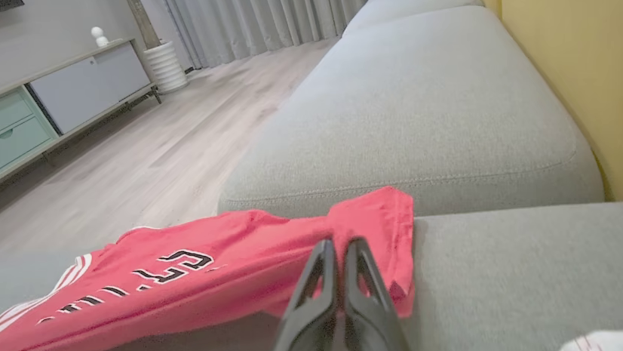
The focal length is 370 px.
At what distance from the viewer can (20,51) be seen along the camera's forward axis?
8.009 feet

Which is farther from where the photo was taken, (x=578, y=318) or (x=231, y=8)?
(x=231, y=8)

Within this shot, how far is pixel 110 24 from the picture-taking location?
3123 mm

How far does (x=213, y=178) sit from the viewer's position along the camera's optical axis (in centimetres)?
151.9

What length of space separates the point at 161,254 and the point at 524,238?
348 millimetres

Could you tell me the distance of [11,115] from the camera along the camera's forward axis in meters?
2.014

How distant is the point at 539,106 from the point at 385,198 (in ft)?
1.077

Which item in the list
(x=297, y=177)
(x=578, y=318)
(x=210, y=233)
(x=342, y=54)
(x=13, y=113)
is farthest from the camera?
(x=13, y=113)

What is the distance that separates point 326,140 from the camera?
0.589 meters

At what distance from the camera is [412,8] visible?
146.5 cm

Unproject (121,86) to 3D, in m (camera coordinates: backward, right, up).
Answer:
(-2.708, -1.299, 0.601)

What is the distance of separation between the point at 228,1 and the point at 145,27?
0.802 metres

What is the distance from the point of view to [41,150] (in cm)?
212.3

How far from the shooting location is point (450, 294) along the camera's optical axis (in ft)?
0.813

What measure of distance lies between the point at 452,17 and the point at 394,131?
0.756 m

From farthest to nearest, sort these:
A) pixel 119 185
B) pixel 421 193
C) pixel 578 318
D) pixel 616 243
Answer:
pixel 119 185 → pixel 421 193 → pixel 616 243 → pixel 578 318

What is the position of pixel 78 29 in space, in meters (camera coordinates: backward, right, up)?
(-2.844, -1.651, 1.030)

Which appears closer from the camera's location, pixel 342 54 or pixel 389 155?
pixel 389 155

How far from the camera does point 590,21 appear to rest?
1.590 ft

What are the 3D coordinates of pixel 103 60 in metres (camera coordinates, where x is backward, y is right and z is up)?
(-2.597, -1.350, 0.744)

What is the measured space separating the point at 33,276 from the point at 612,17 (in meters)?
0.768

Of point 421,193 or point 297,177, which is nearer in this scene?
point 421,193

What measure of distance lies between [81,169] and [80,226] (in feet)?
2.645
